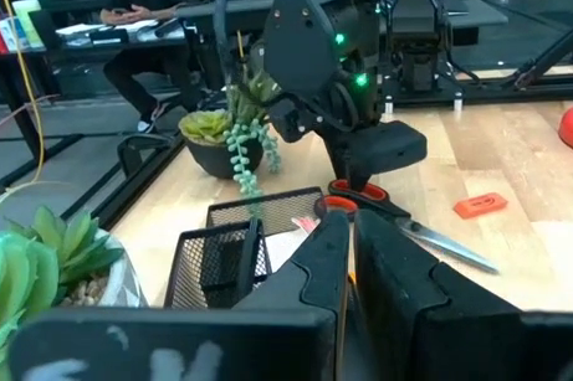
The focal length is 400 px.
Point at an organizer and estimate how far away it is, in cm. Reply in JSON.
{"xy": [277, 207], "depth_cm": 37.1}
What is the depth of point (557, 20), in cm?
312.3
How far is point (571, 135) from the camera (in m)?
0.487
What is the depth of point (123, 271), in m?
0.186
